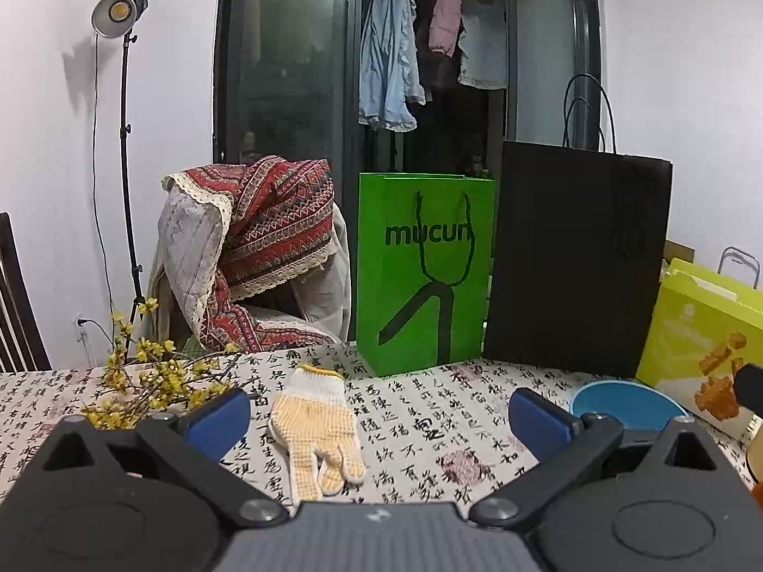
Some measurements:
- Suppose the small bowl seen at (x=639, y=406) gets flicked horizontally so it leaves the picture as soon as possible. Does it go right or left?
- Right.
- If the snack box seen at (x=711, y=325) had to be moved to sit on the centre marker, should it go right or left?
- Left.
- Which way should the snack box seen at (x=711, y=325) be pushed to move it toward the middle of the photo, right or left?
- Left.
